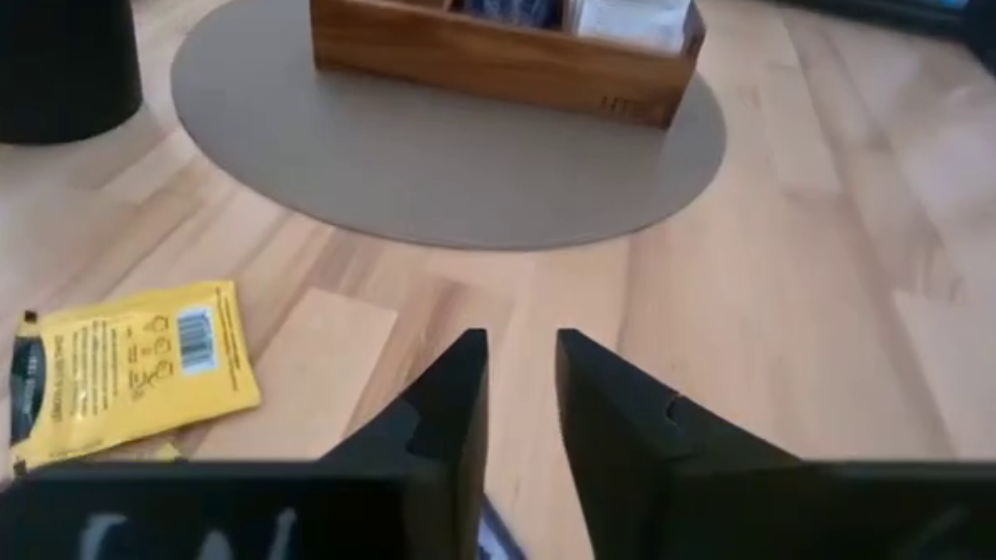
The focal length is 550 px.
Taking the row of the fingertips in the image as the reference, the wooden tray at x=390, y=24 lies above it.
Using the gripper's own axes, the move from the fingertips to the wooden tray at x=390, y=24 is 6.3 centimeters to the left, 7.9 centimeters up and 26.7 centimeters forward.
